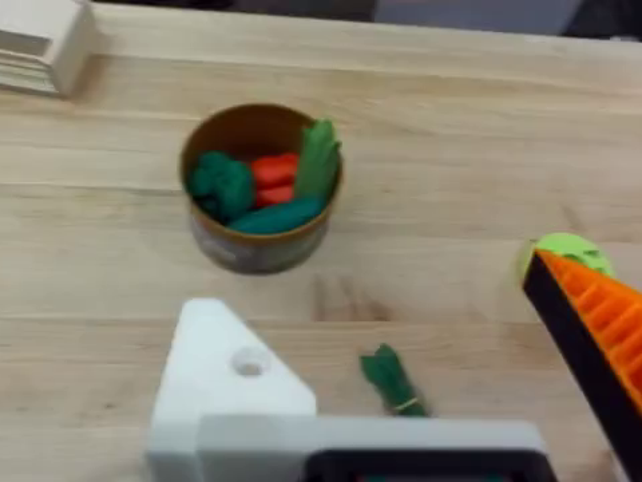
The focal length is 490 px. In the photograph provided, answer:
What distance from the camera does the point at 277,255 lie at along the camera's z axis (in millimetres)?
419

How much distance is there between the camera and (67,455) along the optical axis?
0.38 meters

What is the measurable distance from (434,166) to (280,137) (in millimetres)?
189

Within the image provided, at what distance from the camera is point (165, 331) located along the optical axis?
17.12 inches

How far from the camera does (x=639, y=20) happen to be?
181.3 centimetres

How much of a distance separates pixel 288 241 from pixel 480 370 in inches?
8.74

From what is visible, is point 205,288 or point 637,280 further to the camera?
point 637,280

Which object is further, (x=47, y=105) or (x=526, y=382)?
(x=47, y=105)

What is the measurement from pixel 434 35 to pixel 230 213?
413mm

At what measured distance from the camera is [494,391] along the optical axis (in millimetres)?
453

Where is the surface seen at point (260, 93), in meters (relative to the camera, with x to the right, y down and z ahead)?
(-0.072, -0.173, 0.572)

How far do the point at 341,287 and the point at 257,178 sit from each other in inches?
5.22

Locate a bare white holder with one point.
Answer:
(222, 382)

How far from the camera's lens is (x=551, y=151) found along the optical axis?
0.59 m

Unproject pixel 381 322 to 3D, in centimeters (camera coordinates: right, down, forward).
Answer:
(5.8, 7.7, 46.7)

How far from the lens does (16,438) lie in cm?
38.2

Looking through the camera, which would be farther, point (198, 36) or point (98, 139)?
point (198, 36)

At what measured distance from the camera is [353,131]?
563 millimetres
